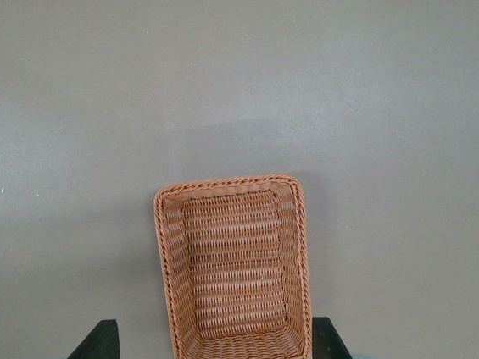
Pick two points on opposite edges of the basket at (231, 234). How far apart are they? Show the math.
True size ≈ 23.7 cm
Opposite edges: (164, 281), (307, 267)
Apparent size = √((307 − 164)² + (281 − 267)²) = 144 px
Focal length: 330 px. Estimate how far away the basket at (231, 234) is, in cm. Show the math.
Depth = focal length × true size ÷ apparent size = 330 × 23.7 ÷ 144 = 54.3 cm
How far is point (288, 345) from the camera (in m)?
0.58
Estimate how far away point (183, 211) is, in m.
0.59
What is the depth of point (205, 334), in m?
0.62
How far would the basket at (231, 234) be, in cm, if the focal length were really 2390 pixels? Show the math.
Depth = focal length × true size ÷ apparent size = 2390 × 23.7 ÷ 144 = 393.4 cm
